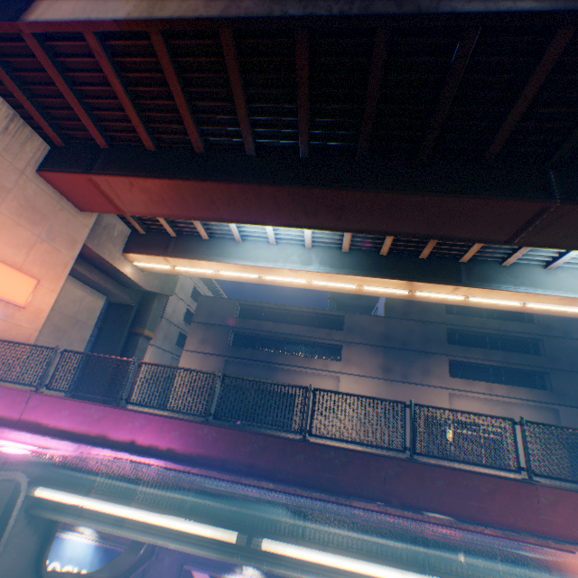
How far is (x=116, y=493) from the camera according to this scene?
9.99ft

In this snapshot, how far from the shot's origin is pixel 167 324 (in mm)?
31375

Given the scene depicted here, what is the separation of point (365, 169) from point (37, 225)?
11351mm

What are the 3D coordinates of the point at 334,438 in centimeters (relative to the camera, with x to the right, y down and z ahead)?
(113, 370, 715)

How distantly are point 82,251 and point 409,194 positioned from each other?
14096 mm

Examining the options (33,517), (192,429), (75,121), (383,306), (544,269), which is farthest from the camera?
(383,306)

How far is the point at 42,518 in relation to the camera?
10.3ft

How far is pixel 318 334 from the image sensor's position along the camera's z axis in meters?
28.6

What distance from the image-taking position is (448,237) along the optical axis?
9719 mm

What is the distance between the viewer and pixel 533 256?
12.5m

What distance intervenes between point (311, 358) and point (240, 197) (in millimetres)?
20995

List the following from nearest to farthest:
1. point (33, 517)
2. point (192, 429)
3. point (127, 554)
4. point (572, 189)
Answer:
point (33, 517), point (127, 554), point (192, 429), point (572, 189)

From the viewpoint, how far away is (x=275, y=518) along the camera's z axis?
112 inches

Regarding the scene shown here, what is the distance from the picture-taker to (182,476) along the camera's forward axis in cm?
638

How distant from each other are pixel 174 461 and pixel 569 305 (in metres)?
16.6

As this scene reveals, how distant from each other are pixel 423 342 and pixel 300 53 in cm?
2642

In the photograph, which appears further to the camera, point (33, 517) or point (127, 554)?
point (127, 554)

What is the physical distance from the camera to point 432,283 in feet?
42.2

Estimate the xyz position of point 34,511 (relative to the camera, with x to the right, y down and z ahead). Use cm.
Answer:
(-257, 225, 292)

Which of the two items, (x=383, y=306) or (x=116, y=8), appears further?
(x=383, y=306)

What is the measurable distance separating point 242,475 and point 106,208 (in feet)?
35.2

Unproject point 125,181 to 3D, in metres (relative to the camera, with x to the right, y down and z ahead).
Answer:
(-5.46, -3.58, 9.67)

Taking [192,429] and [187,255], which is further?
[187,255]
